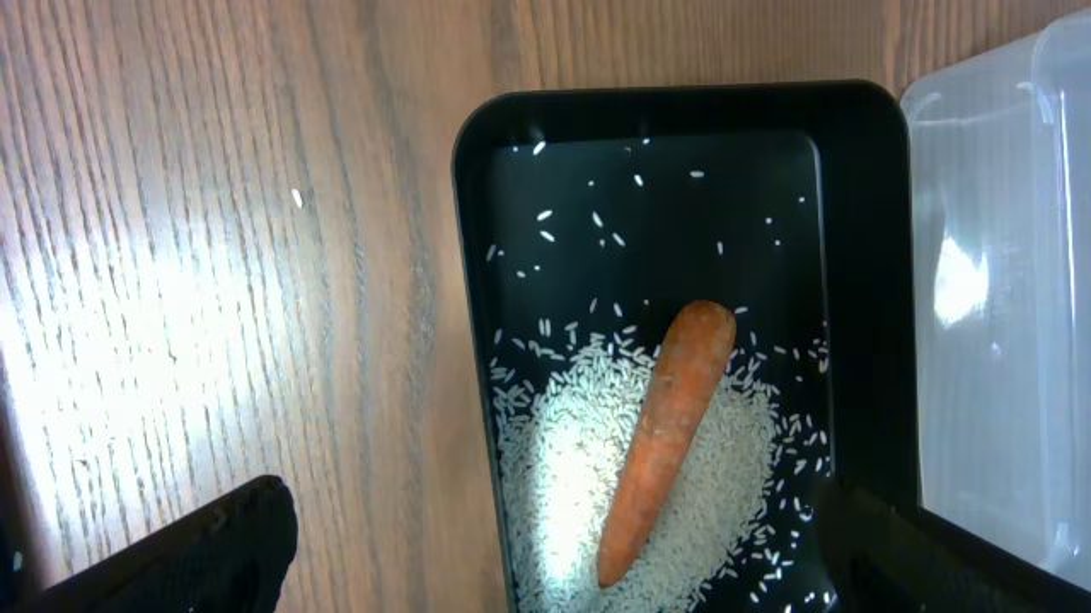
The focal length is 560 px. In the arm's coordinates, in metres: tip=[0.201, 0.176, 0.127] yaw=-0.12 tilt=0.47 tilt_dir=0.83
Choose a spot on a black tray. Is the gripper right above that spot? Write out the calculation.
Black tray: at (796, 147)
Going straight down, the gripper lands at: (451, 361)
Offset right in the picture ≈ 0.158 m
Offset up in the picture ≈ 0.096 m
Picture right, in the arm's axes = (cos(yaw), sin(yaw)) = (cos(-0.12), sin(-0.12)) = (0.993, -0.120)
Picture up, in the arm's axes = (-sin(yaw), cos(yaw)) = (0.120, 0.993)
Move = offset right · picture right + offset up · picture up = 0.158 · (0.993, -0.120) + 0.096 · (0.120, 0.993) = (0.168, 0.076) m
New position = tip + move = (0.201, 0.176) + (0.168, 0.076) = (0.369, 0.252) m
Length of the move = √(0.168² + 0.076²) = 0.184 m
Lined up (within 0.02 m)? 0.184 ≥ 0.02, so no
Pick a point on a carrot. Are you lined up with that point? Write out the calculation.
Carrot: at (699, 343)
Going straight down, the gripper lands at: (451, 361)
Offset right in the picture ≈ 0.095 m
Offset up in the picture ≈ 0.009 m
Picture right, in the arm's axes = (cos(yaw), sin(yaw)) = (cos(-0.12), sin(-0.12)) = (0.993, -0.120)
Picture up, in the arm's axes = (-sin(yaw), cos(yaw)) = (0.120, 0.993)
Move = offset right · picture right + offset up · picture up = 0.095 · (0.993, -0.120) + 0.009 · (0.120, 0.993) = (0.095, -0.002) m
New position = tip + move = (0.201, 0.176) + (0.095, -0.002) = (0.296, 0.174) m
Length of the move = √(0.095² + (-0.002)²) = 0.095 m
Lined up (within 0.02 m)? 0.095 ≥ 0.02, so no
